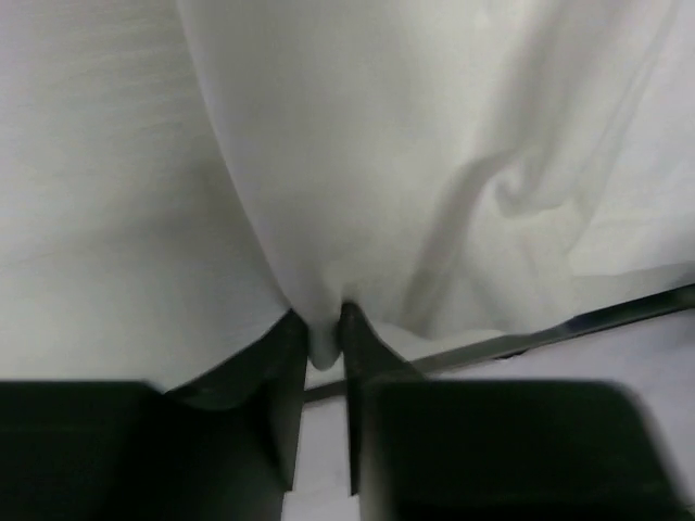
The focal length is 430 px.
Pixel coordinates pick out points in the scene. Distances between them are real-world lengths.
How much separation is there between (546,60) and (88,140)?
0.374 ft

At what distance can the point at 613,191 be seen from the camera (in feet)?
0.47

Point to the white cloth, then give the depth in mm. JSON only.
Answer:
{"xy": [413, 163], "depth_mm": 121}

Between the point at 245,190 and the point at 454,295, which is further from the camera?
the point at 454,295

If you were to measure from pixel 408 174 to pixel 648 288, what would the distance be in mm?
138

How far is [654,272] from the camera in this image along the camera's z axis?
179 mm

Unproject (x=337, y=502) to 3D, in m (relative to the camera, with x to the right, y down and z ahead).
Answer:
(-0.001, 0.143, 0.256)

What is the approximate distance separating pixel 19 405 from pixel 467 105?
0.11 metres

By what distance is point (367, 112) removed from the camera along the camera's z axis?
10.9 cm

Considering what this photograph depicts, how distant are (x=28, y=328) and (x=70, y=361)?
0.73 inches

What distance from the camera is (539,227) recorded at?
14.5 cm

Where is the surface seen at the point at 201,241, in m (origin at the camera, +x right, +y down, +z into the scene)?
(-0.038, -0.006, 0.118)

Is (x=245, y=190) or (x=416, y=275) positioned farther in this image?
(x=416, y=275)

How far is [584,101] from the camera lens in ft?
0.39

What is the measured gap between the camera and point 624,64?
11.3 cm

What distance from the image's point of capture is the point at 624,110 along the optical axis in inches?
4.82

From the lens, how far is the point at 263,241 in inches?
4.92

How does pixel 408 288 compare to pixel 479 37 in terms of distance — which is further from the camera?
pixel 408 288
